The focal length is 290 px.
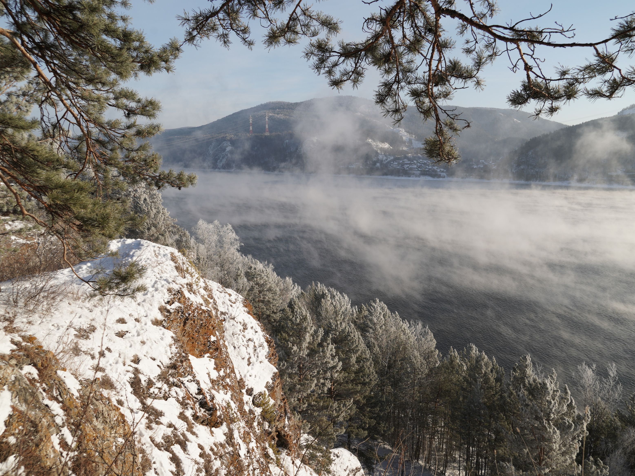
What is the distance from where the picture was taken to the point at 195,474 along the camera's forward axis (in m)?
4.11

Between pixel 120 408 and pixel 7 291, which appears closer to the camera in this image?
pixel 120 408

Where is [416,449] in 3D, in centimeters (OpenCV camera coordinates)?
(721, 1533, 2071)

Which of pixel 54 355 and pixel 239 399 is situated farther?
pixel 239 399

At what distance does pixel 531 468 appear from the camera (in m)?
13.9

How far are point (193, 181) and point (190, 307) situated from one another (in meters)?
3.01

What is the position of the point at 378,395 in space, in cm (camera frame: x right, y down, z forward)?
(439, 1123, 2038)

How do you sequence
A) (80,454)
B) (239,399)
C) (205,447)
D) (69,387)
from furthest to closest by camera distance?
(239,399) → (205,447) → (69,387) → (80,454)

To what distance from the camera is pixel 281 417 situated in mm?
7773

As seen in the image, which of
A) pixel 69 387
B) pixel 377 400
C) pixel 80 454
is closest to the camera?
pixel 80 454

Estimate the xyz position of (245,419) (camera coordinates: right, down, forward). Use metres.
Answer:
(-1.54, 3.94, 6.33)

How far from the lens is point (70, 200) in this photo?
2.74 m

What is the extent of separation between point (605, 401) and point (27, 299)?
4052 centimetres

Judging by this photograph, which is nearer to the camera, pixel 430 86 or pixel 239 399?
pixel 430 86

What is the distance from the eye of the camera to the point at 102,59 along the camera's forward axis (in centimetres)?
372

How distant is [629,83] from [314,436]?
15.2m

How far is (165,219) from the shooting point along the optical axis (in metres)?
28.6

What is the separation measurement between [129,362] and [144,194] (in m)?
27.1

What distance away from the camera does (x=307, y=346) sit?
46.8 feet

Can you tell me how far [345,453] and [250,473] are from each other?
9.78m

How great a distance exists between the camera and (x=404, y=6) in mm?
3747

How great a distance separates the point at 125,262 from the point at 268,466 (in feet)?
18.0

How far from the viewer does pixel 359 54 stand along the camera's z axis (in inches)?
175
